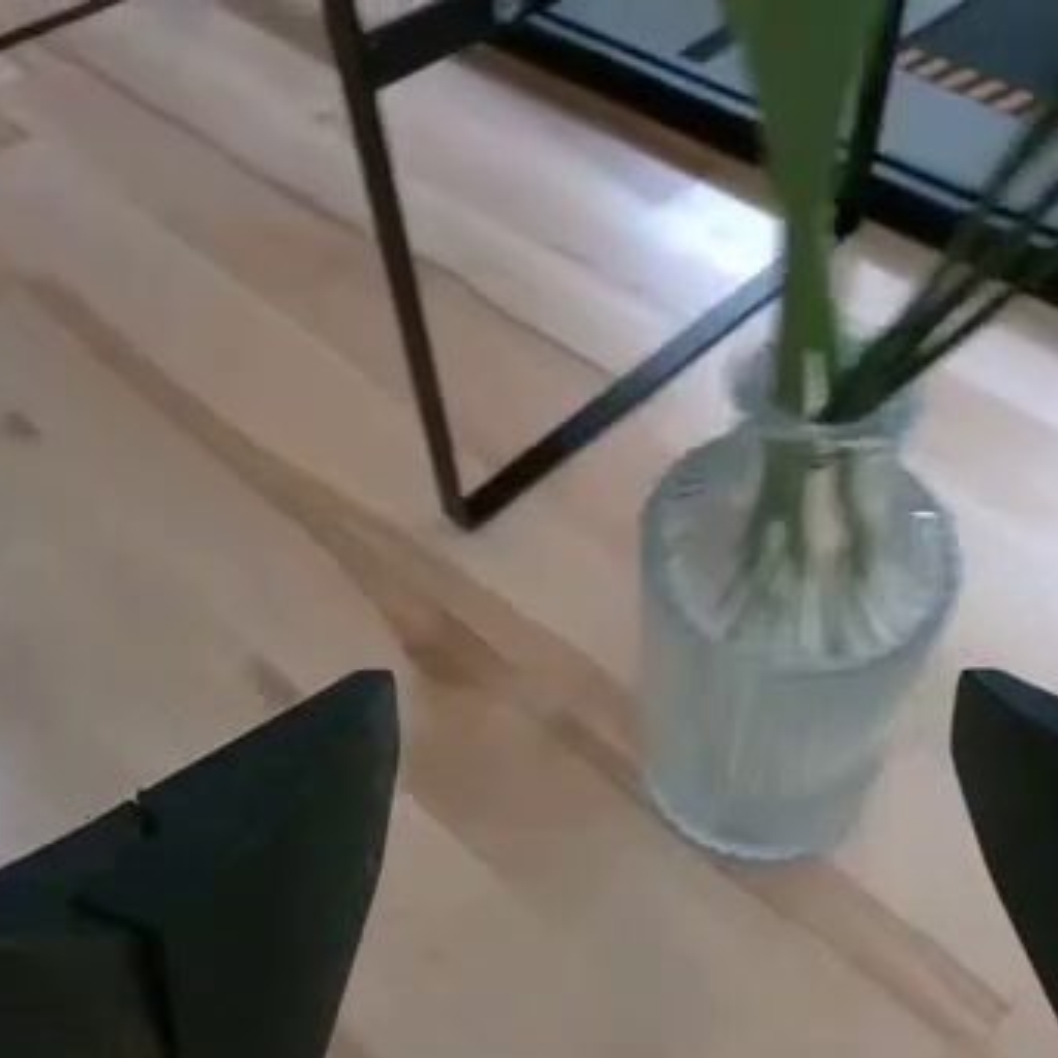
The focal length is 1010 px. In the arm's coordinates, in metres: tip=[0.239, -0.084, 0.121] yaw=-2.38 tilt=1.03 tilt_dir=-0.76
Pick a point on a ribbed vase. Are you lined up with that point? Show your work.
Ribbed vase: pixel (792, 650)
Where the gripper would land if it went straight down: (704, 1022)
Error right in the image: about 0.019 m
Error up in the image: about 0.041 m
Image right, in the arm's axes = (cos(yaw), sin(yaw)) = (cos(-2.38), sin(-2.38)) = (-0.724, -0.690)
Image up, in the arm's axes = (-sin(yaw), cos(yaw)) = (0.690, -0.724)
Move = error right * image right + error up * image up = 0.019 * (-0.724, -0.690) + 0.041 * (0.690, -0.724) = (0.015, -0.043) m
Target = tip + move = (0.239, -0.084) + (0.015, -0.043) = (0.254, -0.127) m
Length of the move = sqrt(0.015^2 + (-0.043)^2) = 0.046 m
Lined up (within 0.02 m)? 0.046 >= 0.02, so no
